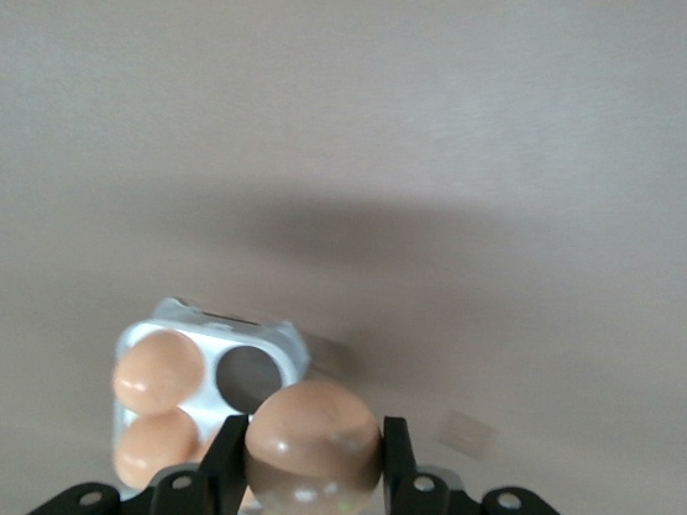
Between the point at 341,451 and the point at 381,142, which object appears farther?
the point at 381,142

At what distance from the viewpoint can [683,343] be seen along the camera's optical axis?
0.244 metres

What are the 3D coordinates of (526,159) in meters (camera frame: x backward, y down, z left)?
(-0.243, -0.050, -0.093)

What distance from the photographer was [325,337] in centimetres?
27.6

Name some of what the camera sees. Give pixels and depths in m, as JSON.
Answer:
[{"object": "egg", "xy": [313, 453], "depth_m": 0.132}]

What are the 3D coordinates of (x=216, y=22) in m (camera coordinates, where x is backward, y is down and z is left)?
(-0.258, -0.126, 0.068)

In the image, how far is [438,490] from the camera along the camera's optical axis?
11.2cm

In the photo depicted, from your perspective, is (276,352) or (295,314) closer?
(276,352)

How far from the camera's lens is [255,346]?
0.803 feet

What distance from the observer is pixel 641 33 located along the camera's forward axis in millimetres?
225

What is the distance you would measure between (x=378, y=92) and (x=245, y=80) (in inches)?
2.86

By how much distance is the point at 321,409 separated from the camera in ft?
0.458

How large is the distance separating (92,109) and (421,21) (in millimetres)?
191

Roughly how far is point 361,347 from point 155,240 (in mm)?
137

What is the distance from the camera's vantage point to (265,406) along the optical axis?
146mm

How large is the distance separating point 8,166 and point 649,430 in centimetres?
40.2

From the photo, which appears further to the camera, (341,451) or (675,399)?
(675,399)

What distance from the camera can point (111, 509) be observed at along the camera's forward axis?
0.107 meters
